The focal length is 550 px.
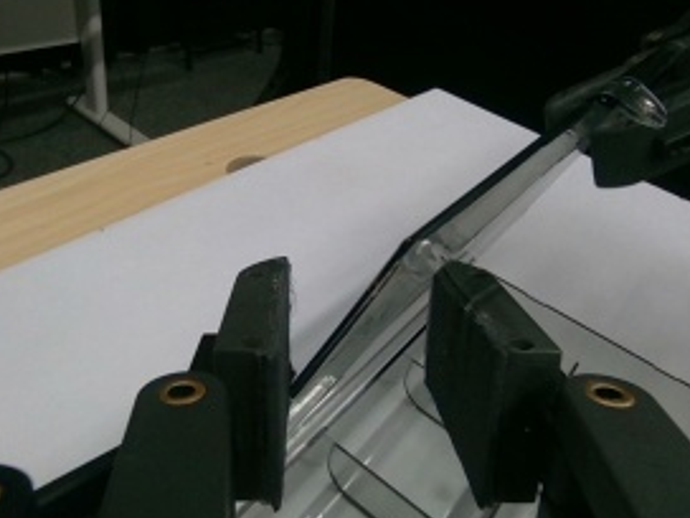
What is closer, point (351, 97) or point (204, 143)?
point (204, 143)

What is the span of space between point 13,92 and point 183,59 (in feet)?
2.224

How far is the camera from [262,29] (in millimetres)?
2477

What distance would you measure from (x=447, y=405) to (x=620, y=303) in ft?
1.021

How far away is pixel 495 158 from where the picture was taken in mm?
480

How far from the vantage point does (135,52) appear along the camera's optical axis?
82.47 inches

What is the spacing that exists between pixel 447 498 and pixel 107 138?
1668 mm

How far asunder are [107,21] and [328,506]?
85.34 inches

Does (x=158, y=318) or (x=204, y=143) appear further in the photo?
(x=204, y=143)

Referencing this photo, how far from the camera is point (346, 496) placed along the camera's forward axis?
21.6cm

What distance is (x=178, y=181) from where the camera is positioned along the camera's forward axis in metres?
0.403

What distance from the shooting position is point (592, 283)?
14.50 inches

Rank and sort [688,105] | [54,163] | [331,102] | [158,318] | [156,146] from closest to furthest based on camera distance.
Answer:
[688,105] < [158,318] < [156,146] < [331,102] < [54,163]

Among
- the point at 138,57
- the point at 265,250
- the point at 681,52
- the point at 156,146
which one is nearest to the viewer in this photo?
the point at 681,52

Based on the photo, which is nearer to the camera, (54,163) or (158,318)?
(158,318)

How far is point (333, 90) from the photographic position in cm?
58.9

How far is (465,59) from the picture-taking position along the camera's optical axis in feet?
3.875

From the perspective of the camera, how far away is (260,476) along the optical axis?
7.2cm

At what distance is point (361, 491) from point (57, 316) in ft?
0.541

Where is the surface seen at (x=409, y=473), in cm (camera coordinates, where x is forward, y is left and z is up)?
(23.1, -2.7, -9.0)

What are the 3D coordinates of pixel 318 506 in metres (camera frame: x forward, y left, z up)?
(0.210, 0.010, -0.096)

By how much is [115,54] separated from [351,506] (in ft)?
7.231

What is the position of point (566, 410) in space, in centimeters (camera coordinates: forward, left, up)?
(6.7, -2.6, -1.8)
